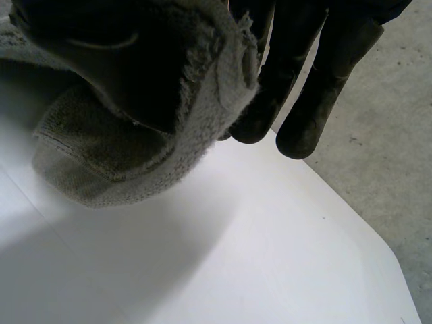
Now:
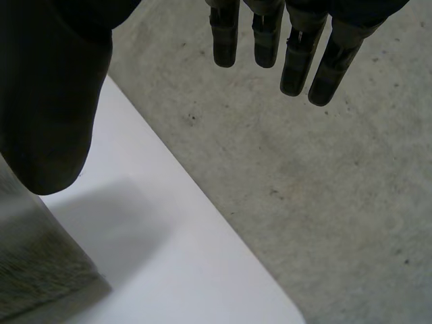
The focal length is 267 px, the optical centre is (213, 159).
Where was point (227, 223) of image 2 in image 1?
[312, 170]
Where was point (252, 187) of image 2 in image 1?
[333, 138]
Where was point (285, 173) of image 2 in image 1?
[362, 122]
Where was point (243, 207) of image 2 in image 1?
[326, 156]
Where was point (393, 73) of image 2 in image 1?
out of view
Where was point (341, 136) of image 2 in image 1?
[415, 81]
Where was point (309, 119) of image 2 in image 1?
[382, 72]
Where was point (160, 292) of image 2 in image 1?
[285, 201]
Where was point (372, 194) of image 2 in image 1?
out of view
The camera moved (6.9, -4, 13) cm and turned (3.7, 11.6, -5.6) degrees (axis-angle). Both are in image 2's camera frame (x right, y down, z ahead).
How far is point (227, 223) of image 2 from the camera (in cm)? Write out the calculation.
Same point in image 1: (312, 170)
Lens distortion: small
Without the rotation = (312, 170) rotated by (-3.7, -11.6, 5.6) degrees = (252, 193)
Disparity in y = 193 - 223 = -30 px
Pixels from centre = 193 - 159 = 34 px
Depth = (focal length × move down - pixels from centre × move ahead) / disparity = (267 × (-4) - 34 × 13) / (-30) = (-1068 - 442) / (-30) = -1510 / (-30) = 50.3 cm
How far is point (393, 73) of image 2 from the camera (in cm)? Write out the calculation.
Same point in image 1: out of view, so can't triangulate
Depth by eye ≈ 41.6 cm
